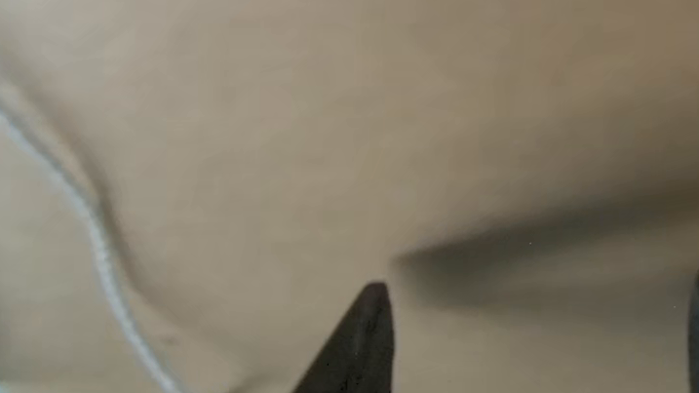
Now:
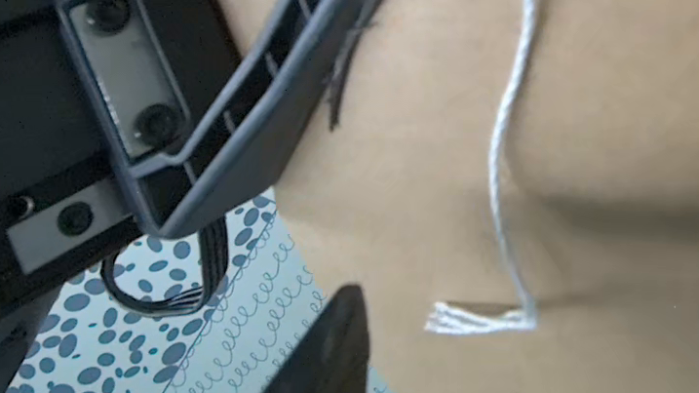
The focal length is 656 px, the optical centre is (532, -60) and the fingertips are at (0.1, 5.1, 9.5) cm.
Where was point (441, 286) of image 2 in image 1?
out of view
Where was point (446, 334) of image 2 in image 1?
out of view
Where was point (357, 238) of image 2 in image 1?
[63, 382]
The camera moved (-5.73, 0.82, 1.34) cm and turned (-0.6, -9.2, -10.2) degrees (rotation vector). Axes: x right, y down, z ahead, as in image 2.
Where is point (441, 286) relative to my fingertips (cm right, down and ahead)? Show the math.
In image 1: out of view, so can't triangulate
Depth by eye ≈ 12.6 cm
Right of the camera ≈ -1.8 cm
Down from the camera ≈ 6.2 cm
Offset = (right, down, depth) − fingertips = (-1.8, 6.2, 12.6) − (0.1, 5.1, 9.5) = (-1.9, 1.1, 3.1) cm
Between the fingers? no
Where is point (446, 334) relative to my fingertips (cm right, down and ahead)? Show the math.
In image 1: out of view, so can't triangulate
Depth by eye ≈ 13.4 cm
Right of the camera ≈ -1.8 cm
Down from the camera ≈ 7.5 cm
Offset = (right, down, depth) − fingertips = (-1.8, 7.5, 13.4) − (0.1, 5.1, 9.5) = (-1.9, 2.4, 3.9) cm
Between the fingers? no
